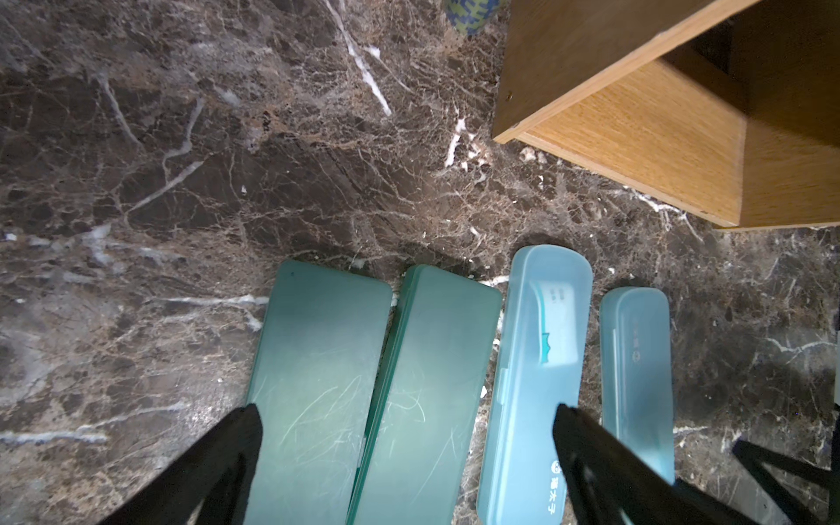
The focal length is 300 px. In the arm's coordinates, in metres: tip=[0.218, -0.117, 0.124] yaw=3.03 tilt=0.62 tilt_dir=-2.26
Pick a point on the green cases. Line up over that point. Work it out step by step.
Green cases: at (318, 376)
Spot straight below the gripper: (360, 351)
Gap right in the image ~ -0.024 m
Gap up in the image ~ -0.012 m
Image right, in the arm's axes = (cos(yaw), sin(yaw)) = (cos(3.03), sin(3.03)) = (-0.994, 0.111)
Image up, in the arm's axes = (-sin(yaw), cos(yaw)) = (-0.111, -0.994)
Move = gap right * image right + gap up * image up = -0.024 * (-0.994, 0.111) + (-0.012) * (-0.111, -0.994) = (0.025, 0.009) m
Goal = tip + move = (0.218, -0.117) + (0.025, 0.009) = (0.243, -0.108) m
Length of the move = sqrt(0.025**2 + 0.009**2) = 0.027 m
Lined up before the move (within 0.02 m)? 0.027 >= 0.02, so no
